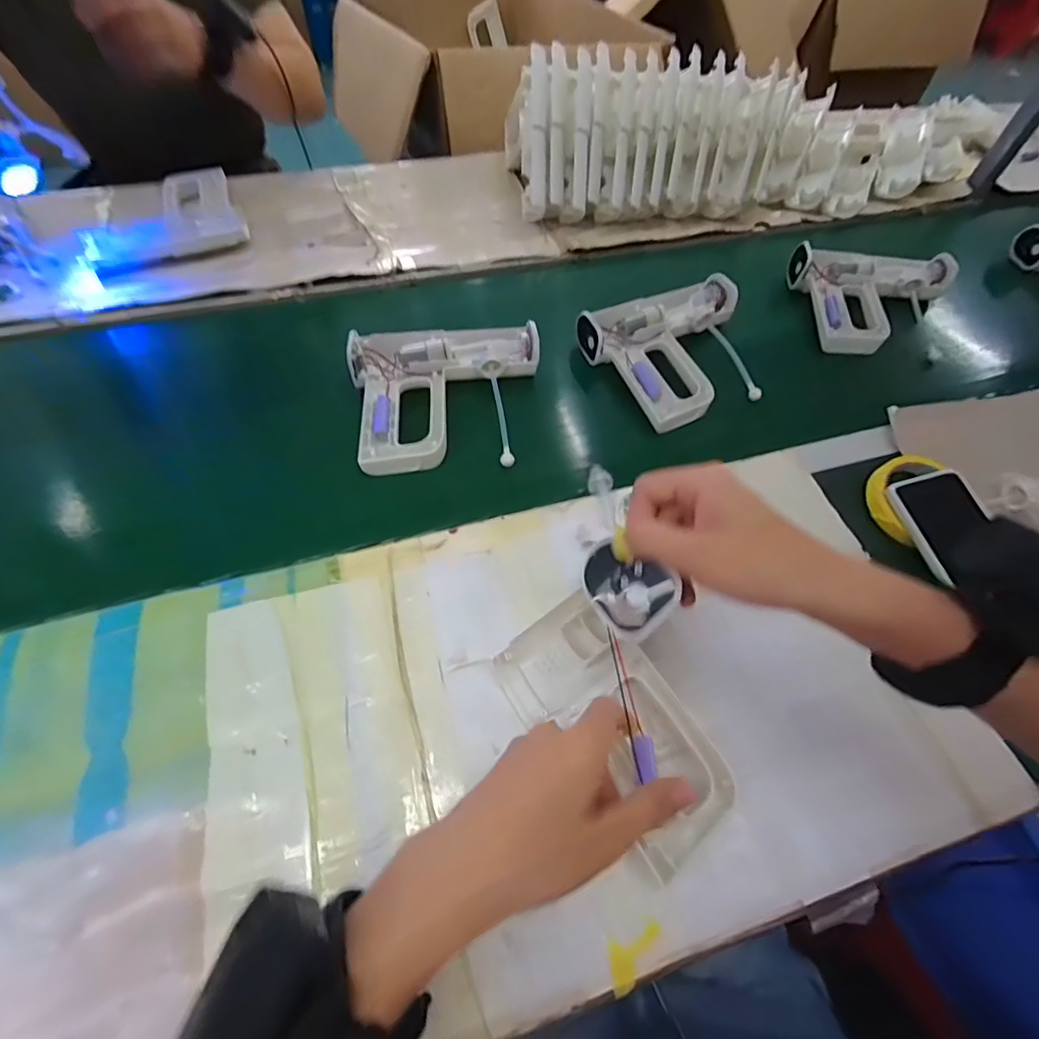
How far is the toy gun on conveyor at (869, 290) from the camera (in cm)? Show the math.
Edge pixels: (787, 269), (954, 282)
Physical size ≈ 23.5 cm
Size in pixels = √((954 − 787)² + (282 − 269)²) = 168 px
Focal length ≈ 490 px
Depth = focal length × physical size ÷ size in pixels = 490 × 23.5 ÷ 168 = 68.5 cm
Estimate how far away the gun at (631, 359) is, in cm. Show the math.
Edge pixels: (576, 341), (738, 294)
Physical size ≈ 20.8 cm
Size in pixels = √((738 − 576)² + (341 − 294)²) = 169 px
Depth = focal length × physical size ÷ size in pixels = 490 × 20.8 ÷ 169 = 60.3 cm
